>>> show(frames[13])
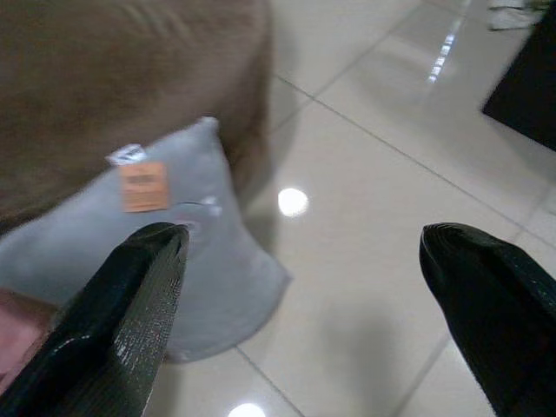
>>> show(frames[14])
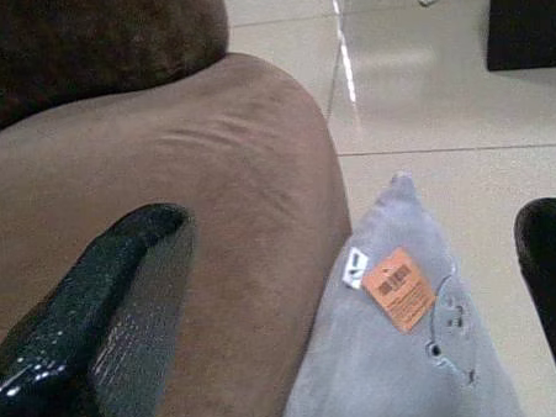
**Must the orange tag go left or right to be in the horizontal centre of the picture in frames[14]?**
left

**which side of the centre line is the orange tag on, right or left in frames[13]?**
left

